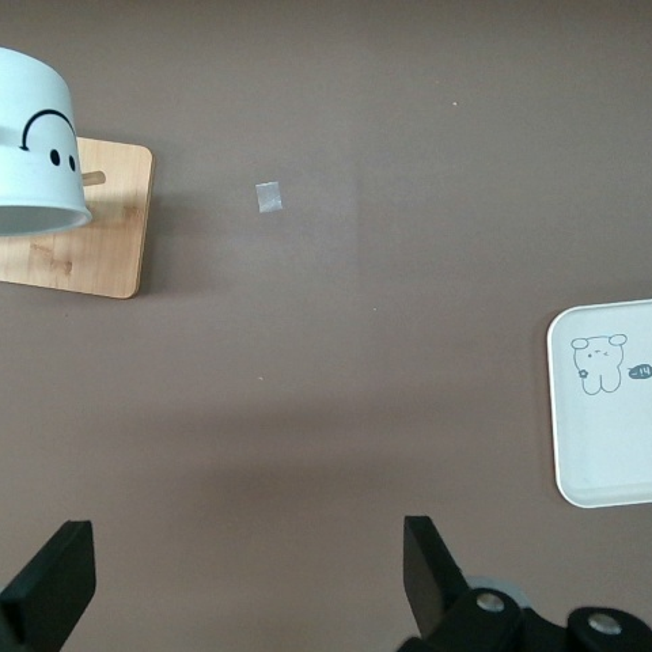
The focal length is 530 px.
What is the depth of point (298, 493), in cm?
57.1
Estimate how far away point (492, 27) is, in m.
0.539
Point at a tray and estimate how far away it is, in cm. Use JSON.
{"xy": [632, 366], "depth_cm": 55.8}
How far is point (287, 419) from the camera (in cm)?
56.7
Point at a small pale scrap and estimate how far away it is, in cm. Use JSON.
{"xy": [268, 190], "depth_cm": 55.3}
